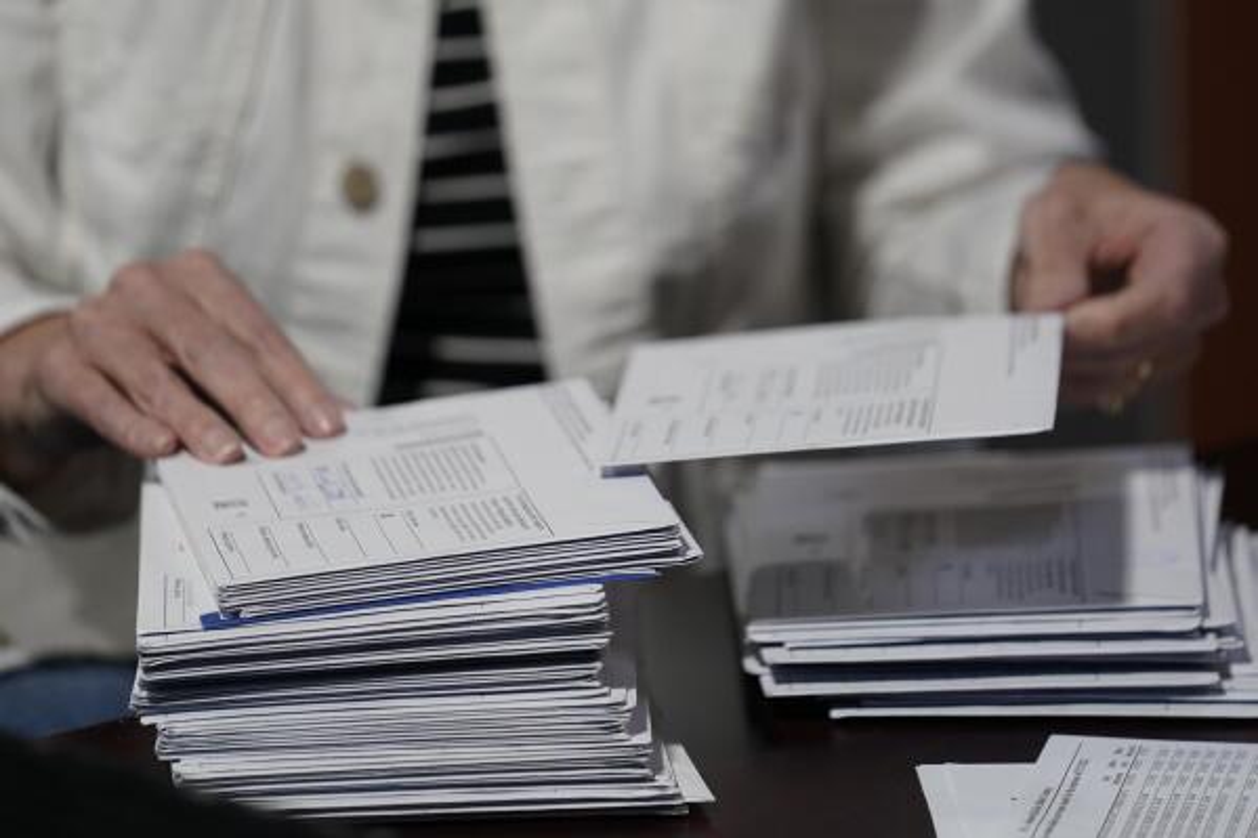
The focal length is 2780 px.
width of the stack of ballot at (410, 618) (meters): 0.220
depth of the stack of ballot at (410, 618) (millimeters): 1070
